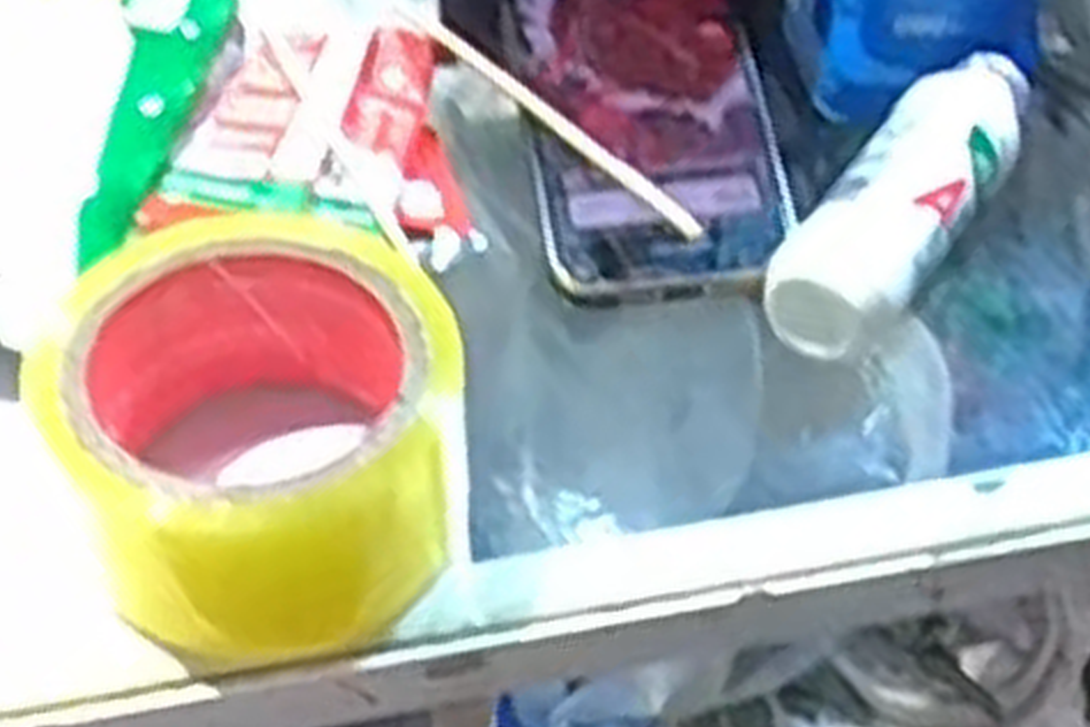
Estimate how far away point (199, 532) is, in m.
0.391
